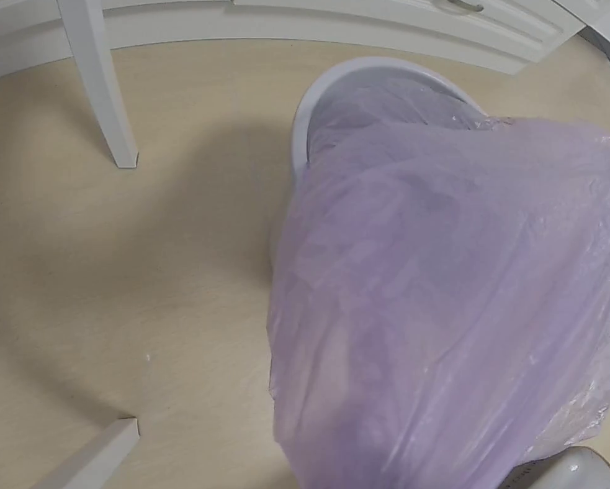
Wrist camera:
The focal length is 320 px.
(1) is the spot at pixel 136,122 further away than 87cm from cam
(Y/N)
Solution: N
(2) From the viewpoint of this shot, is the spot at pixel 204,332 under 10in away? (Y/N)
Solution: N
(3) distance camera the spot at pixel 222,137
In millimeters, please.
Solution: The depth is 462mm.
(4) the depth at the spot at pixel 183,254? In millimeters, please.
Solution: Approximately 401mm.
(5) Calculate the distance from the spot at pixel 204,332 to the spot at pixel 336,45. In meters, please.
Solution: Looks like 0.558m.
